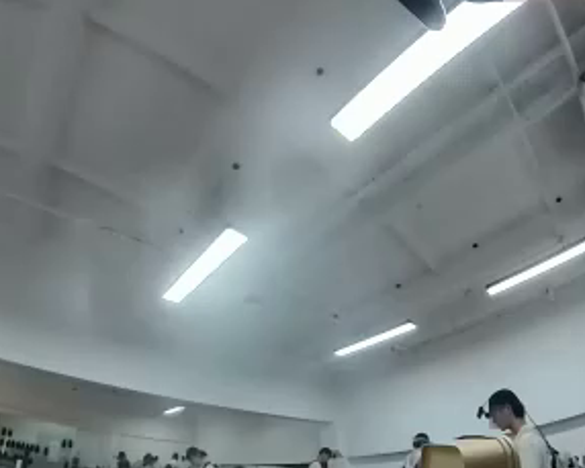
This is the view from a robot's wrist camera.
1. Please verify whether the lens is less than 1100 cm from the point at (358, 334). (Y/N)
Y
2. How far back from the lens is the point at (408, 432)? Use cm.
I'd say 448.5 cm.
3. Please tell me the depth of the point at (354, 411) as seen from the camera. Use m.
Depth: 5.295 m.
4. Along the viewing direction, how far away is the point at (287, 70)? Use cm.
Roughly 239.6 cm.
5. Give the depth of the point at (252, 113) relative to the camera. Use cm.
The depth is 261.8 cm.
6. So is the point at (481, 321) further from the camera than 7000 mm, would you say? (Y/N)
N
